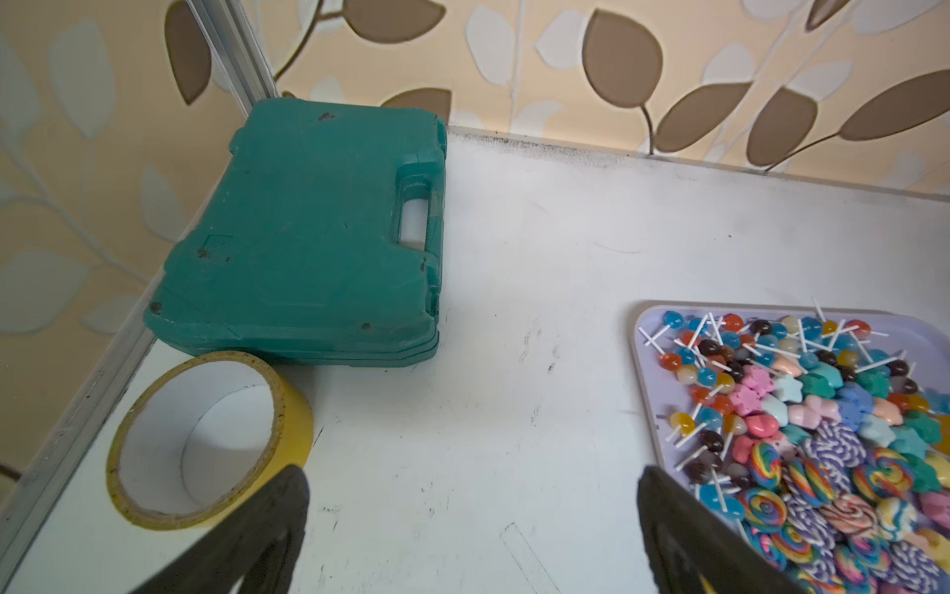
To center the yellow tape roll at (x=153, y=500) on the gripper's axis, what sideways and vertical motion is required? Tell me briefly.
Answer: Just 7.0 inches to the left and 3.5 inches down.
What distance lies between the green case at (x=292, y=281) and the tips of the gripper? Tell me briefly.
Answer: 7.7 inches from the fingertips.
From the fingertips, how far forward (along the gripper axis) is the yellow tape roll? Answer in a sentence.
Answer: I'd say 2.1 inches.
